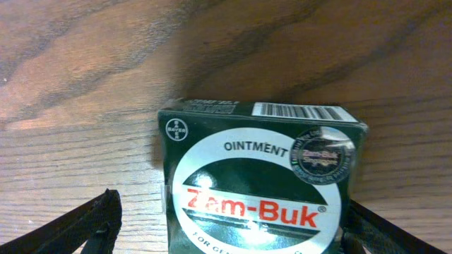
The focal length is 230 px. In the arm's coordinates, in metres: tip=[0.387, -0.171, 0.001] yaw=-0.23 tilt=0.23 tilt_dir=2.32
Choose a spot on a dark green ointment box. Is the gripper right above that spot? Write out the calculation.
Dark green ointment box: pixel (261, 157)
Where the gripper would land: (223, 210)
Offset right in the picture ≈ 0.015 m
Offset up in the picture ≈ 0.031 m
Picture right, in the arm's axes = (cos(yaw), sin(yaw)) = (cos(-0.23), sin(-0.23)) = (0.974, -0.228)
Picture up, in the arm's axes = (-sin(yaw), cos(yaw)) = (0.228, 0.974)
Move = offset right · picture right + offset up · picture up = 0.015 · (0.974, -0.228) + 0.031 · (0.228, 0.974) = (0.022, 0.027) m
Target = tip + move = (0.387, -0.171) + (0.022, 0.027) = (0.409, -0.144) m
Distance to move = √(0.022² + 0.027²) = 0.035 m
Lined up (within 0.02 m)? 0.035 ≥ 0.02, so no
